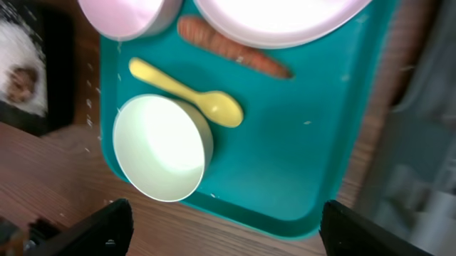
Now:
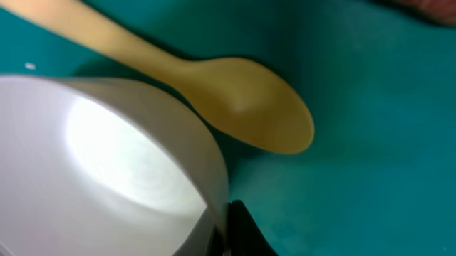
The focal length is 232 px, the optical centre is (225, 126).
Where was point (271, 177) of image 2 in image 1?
[233, 141]
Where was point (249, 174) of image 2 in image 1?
[225, 140]
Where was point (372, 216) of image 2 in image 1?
[277, 157]
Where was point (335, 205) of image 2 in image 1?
[261, 153]
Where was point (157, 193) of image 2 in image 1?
[185, 153]
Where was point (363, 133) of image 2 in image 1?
[265, 118]
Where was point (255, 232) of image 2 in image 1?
on the gripper
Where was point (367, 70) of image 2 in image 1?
[261, 93]
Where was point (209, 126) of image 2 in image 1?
[208, 119]
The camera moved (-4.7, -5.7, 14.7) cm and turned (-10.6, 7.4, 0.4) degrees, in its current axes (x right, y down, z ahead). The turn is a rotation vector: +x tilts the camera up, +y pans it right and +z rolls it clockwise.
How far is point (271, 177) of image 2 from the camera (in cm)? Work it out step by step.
In image 1: (233, 141)
Lens distortion: small
Without the rotation = (233, 141) rotated by (10.6, -7.4, -0.4) degrees = (203, 98)
Shift in y = 98 - 177 = -79 px
Pixels from centre = 98 - 126 = -28 px
Depth = (focal length · move down - pixels from centre · move ahead) / shift = (232 · (-5.7) - (-28) · 14.7) / (-79) = (-1322.4 - (-411.6)) / (-79) = -910.8 / (-79) = 11.5 cm
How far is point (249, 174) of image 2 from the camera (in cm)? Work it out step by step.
In image 1: (225, 140)
Lens distortion: small
Without the rotation = (225, 140) rotated by (10.6, -7.4, -0.4) degrees = (195, 97)
Shift in y = 97 - 174 = -77 px
Pixels from centre = 97 - 126 = -29 px
Depth = (focal length · move down - pixels from centre · move ahead) / shift = (232 · (-5.7) - (-29) · 14.7) / (-77) = (-1322.4 - (-426.3)) / (-77) = -896.1 / (-77) = 11.6 cm
